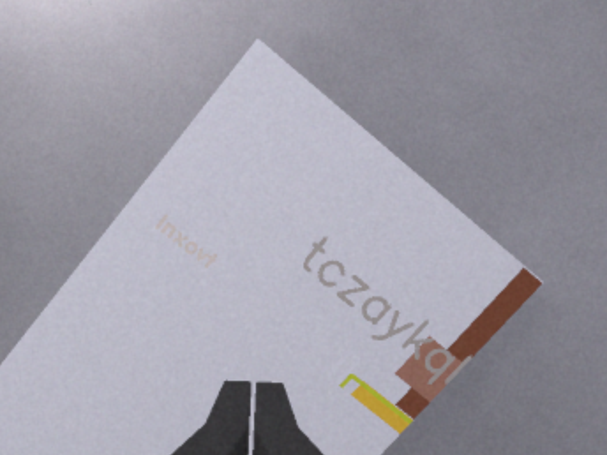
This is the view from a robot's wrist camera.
Compute the depth of the book located at x=244, y=293 in camera coordinates.
22cm or so.
From where this photo was taken, how far away is the point at x=440, y=365?
The depth is 23cm.
In this picture, how far from the camera is the point at x=269, y=328?
The depth is 22cm.
the point at x=149, y=290 further than 9cm from cam
yes
